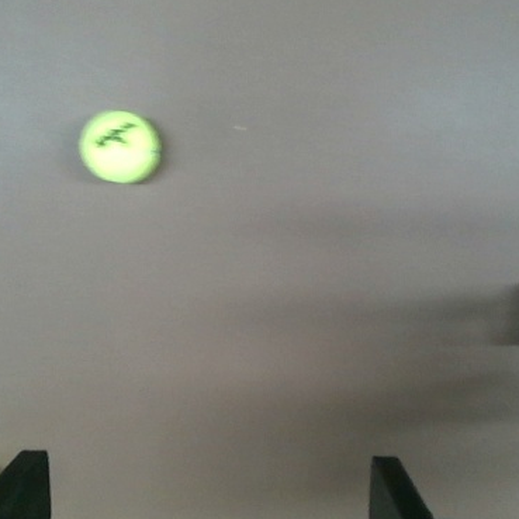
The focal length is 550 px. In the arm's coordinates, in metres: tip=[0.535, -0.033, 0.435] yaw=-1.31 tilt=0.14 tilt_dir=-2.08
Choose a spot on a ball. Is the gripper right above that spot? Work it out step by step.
Ball: at (117, 144)
Where the gripper would land: (196, 265)
Offset right in the picture ≈ -0.069 m
Offset up in the picture ≈ 0.125 m
Picture right, in the arm's axes = (cos(yaw), sin(yaw)) = (cos(-1.31), sin(-1.31)) = (0.258, -0.966)
Picture up, in the arm's axes = (-sin(yaw), cos(yaw)) = (0.966, 0.258)
Move = offset right * picture right + offset up * picture up = -0.069 * (0.258, -0.966) + 0.125 * (0.966, 0.258) = (0.103, 0.099) m
Goal = tip + move = (0.535, -0.033) + (0.103, 0.099) = (0.638, 0.066) m
Distance to move = sqrt(0.103^2 + 0.099^2) = 0.143 m
Lined up (within 0.02 m)? 0.143 >= 0.02, so no
